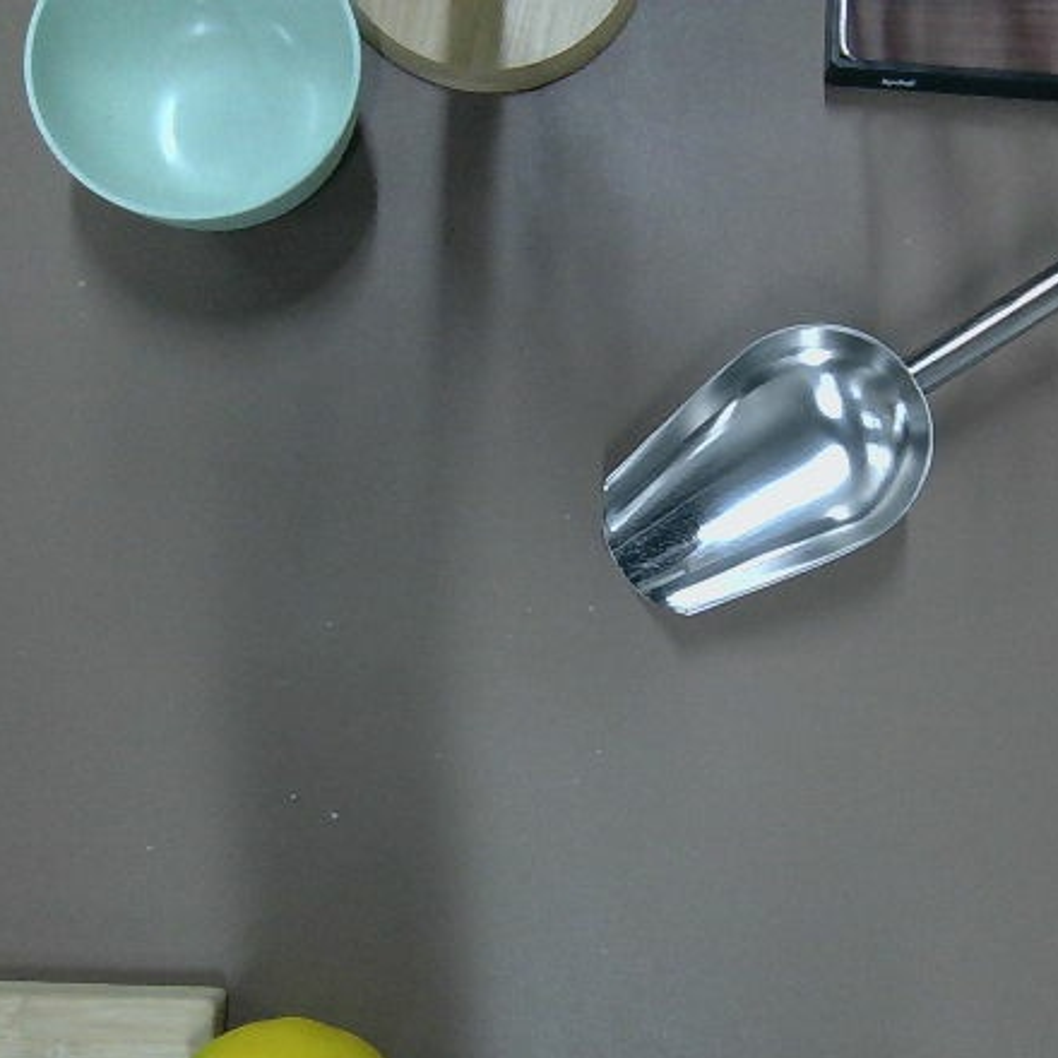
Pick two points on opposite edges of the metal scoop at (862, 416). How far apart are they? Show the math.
True size: about 8.5 cm
Opposite edges: (817, 326), (908, 507)
Size in pixels = sqrt((908 - 817)^2 + (507 - 326)^2) = 203 px
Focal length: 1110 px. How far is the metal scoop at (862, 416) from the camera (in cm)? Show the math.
Distance = focal length * true size / size in pixels = 1110 * 8.5 / 203 = 46.5 cm
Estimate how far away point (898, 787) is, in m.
0.49
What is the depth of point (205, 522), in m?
0.49
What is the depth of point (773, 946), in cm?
48.5
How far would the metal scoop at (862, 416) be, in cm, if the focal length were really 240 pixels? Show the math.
Distance = focal length * true size / size in pixels = 240 * 8.5 / 203 = 10.0 cm
